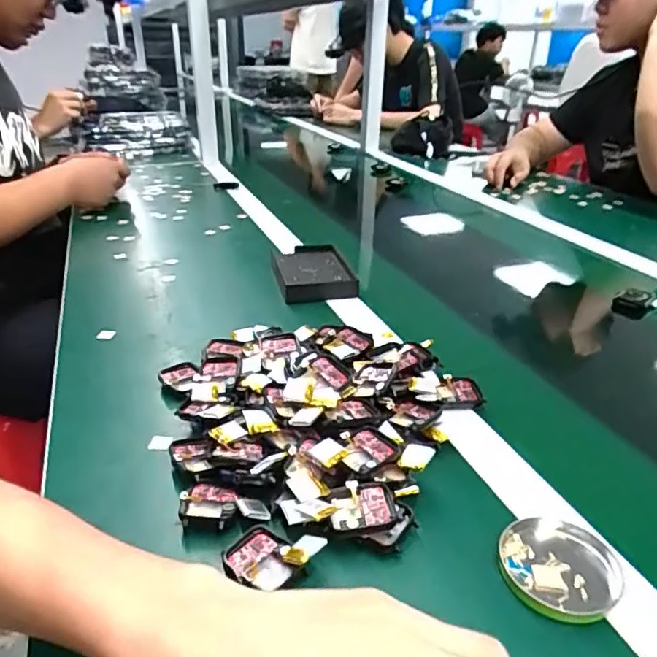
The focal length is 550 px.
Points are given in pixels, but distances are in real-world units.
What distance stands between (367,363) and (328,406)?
79 millimetres

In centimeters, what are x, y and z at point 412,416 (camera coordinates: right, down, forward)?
(6.6, 7.0, 43.2)

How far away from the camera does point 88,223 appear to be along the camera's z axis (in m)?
0.885

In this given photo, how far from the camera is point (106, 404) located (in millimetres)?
491

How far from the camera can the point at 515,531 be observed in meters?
0.346

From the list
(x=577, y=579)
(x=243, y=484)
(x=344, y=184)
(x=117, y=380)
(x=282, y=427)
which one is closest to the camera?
(x=577, y=579)

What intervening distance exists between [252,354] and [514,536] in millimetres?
262

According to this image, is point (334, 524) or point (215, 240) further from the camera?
point (215, 240)

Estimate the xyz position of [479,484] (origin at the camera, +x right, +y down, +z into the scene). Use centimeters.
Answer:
(10.5, 10.9, 38.4)

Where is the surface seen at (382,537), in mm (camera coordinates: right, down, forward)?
(33, 130, 337)

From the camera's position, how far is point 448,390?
478 mm

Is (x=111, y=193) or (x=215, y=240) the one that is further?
(x=111, y=193)

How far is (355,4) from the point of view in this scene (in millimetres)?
1806

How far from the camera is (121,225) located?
89.7 cm

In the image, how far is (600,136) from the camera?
1358 millimetres

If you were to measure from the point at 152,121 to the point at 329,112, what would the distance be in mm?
811

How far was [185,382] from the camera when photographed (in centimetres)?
48.8

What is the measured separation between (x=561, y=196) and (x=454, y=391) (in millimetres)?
842

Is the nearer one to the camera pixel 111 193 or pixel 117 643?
pixel 117 643

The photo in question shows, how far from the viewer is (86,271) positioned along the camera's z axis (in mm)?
724

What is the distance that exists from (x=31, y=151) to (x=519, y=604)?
999mm

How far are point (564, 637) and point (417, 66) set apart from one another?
211.6 cm

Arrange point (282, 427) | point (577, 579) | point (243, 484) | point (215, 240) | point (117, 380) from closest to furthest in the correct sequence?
point (577, 579) → point (243, 484) → point (282, 427) → point (117, 380) → point (215, 240)
